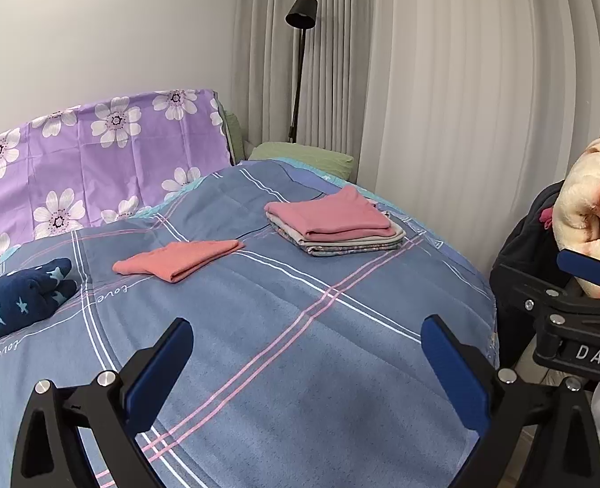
Operator: Point to a blue plaid bedspread.
Robot: (295, 352)
Operator: Identify the one closer to the camera: the spot at pixel (283, 419) or the purple flowered cover located at (81, 173).
Robot: The spot at pixel (283, 419)
Operator: Find a folded salmon garment. Give the pixel, then the depth in metres.
Robot: (179, 259), 0.470 m
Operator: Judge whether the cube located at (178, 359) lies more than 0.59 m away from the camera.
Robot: Cube not found
Operator: Is the spot at pixel (523, 153) more distant from the camera than 1.4 m?
Robot: No
